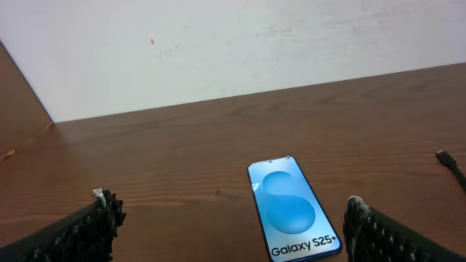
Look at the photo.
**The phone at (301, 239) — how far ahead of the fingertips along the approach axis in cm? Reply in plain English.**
In the gripper's forward direction, the gap from the tips to the phone measures 10.4 centimeters.

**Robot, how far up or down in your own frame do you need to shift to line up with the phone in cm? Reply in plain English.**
Aligning the fingers with the phone, as seen in the wrist camera, takes a vertical move of 14.1 centimeters down.

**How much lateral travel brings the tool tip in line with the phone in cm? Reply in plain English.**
The side-to-side move that centers the gripper on the phone is 7.2 centimeters to the right.

